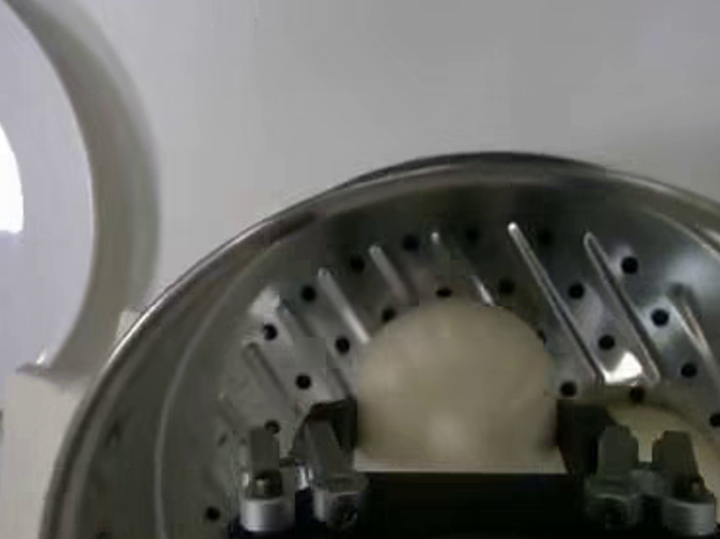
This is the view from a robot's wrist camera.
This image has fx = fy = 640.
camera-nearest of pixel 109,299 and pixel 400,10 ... Pixel 400,10
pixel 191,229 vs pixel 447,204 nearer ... Pixel 447,204
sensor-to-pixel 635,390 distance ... 25.0 centimetres
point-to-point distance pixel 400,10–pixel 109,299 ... 25.9 centimetres
